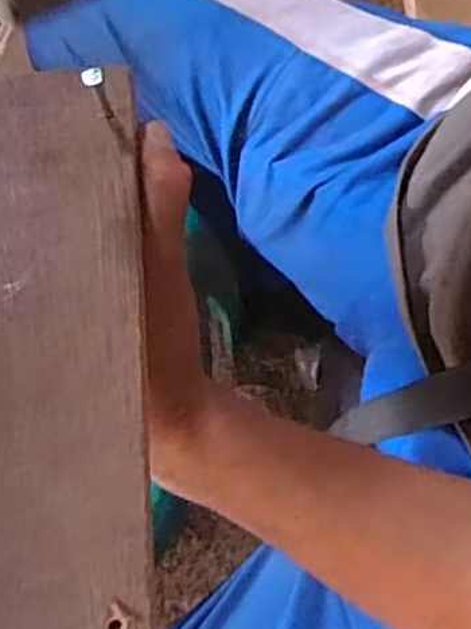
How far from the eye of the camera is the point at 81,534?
239mm

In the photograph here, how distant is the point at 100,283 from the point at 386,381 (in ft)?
0.693

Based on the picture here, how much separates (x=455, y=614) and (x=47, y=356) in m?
0.162

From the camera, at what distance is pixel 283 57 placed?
1.592 feet

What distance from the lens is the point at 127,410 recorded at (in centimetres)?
25.1

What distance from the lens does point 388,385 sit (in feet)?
1.387

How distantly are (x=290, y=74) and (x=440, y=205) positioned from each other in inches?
5.53

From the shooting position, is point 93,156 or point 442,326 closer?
point 93,156

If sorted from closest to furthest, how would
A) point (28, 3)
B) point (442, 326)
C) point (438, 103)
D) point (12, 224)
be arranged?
point (28, 3), point (12, 224), point (442, 326), point (438, 103)

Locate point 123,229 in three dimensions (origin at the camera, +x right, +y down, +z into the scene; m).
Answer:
(-0.039, -0.030, 0.271)

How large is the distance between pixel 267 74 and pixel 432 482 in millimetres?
296

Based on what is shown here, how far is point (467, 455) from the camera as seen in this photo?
14.62 inches

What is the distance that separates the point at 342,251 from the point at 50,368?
261 mm

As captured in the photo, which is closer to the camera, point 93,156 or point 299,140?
point 93,156

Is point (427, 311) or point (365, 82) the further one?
point (365, 82)

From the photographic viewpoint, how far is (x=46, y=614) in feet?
0.761

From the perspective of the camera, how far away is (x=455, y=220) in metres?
0.402

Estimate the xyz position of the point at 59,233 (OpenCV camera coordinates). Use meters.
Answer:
(-0.061, -0.029, 0.272)

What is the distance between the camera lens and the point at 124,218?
10.70 inches

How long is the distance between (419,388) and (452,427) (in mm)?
24

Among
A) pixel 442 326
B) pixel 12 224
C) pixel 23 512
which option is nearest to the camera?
pixel 23 512

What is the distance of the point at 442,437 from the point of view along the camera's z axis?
381mm

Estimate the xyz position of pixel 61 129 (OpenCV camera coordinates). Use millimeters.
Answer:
(-64, -68, 285)
